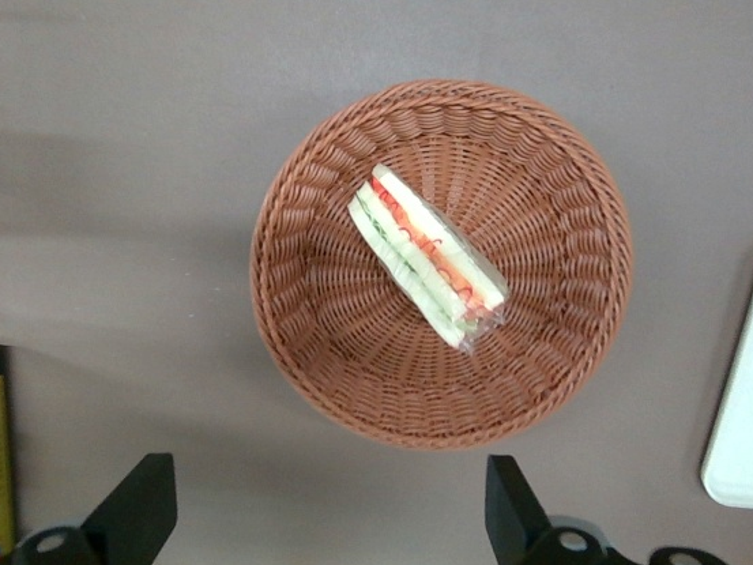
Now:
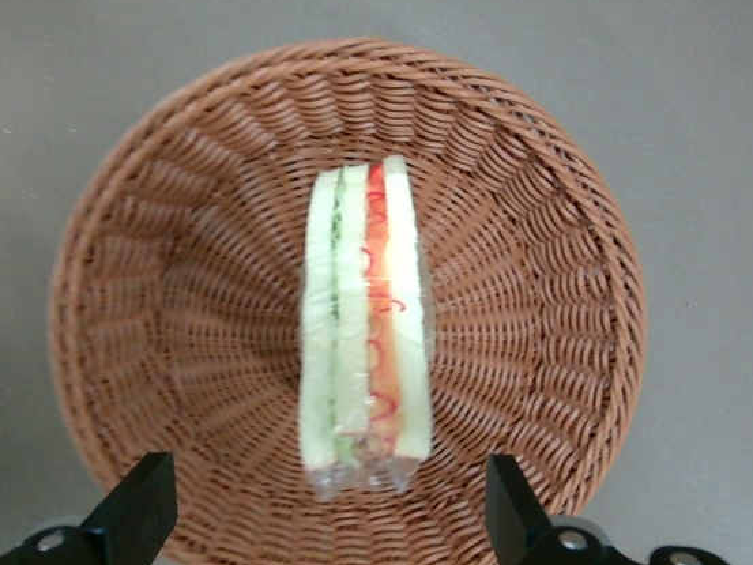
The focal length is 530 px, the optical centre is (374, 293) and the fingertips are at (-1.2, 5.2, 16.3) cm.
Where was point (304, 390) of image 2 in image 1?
[425, 314]
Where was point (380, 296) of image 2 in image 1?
[425, 244]
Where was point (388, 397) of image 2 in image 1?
[464, 288]
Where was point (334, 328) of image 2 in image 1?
[417, 277]
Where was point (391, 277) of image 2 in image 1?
[423, 231]
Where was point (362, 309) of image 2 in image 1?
[423, 257]
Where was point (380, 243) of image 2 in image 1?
[405, 219]
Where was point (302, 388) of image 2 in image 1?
[424, 314]
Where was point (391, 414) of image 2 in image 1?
[472, 294]
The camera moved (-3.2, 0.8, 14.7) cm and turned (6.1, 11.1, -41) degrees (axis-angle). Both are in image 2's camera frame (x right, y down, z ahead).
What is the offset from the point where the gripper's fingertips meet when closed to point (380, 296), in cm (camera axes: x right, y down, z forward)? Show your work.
Same point in image 1: (425, 244)
Lens distortion: small
Corrected for the turn = (425, 244) rotated by (-6.1, -11.1, 41) degrees = (331, 306)
Shift in x = 331 - 380 = -49 px
Pixels from centre = 331 - 374 = -43 px
Depth = (focal length × move right - pixels from centre × move ahead) / shift = (530 × (-3.2) - (-43) × 14.7) / (-49) = (-1696 - (-632.1)) / (-49) = -1063.9 / (-49) = 21.7 cm
Right of the camera = (x - centre x) × depth / focal length = (380 - 374) × 21.7 / 530 = 0.2 cm
Down from the camera = (y - centre y) × depth / focal length = (296 - 293) × 21.7 / 530 = 0.1 cm
Offset = (right, down, depth) - fingertips = (0.2, 0.1, 21.7) - (-1.2, 5.2, 16.3) = (1.4, -5.1, 5.4) cm
Between the fingers? no
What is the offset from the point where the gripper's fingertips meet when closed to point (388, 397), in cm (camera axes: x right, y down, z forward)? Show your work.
Same point in image 1: (464, 288)
Lens distortion: small
Corrected for the turn = (464, 288) rotated by (-6.1, -11.1, 41) degrees = (331, 365)
Shift in x = 331 - 388 = -57 px
Pixels from centre = 331 - 374 = -43 px
Depth = (focal length × move right - pixels from centre × move ahead) / shift = (530 × (-3.2) - (-43) × 14.7) / (-57) = (-1696 - (-632.1)) / (-57) = -1063.9 / (-57) = 18.7 cm
Right of the camera = (x - centre x) × depth / focal length = (388 - 374) × 18.7 / 530 = 0.5 cm
Down from the camera = (y - centre y) × depth / focal length = (397 - 293) × 18.7 / 530 = 3.7 cm
Offset = (right, down, depth) - fingertips = (0.5, 3.7, 18.7) - (-1.2, 5.2, 16.3) = (1.7, -1.5, 2.4) cm
Between the fingers? no
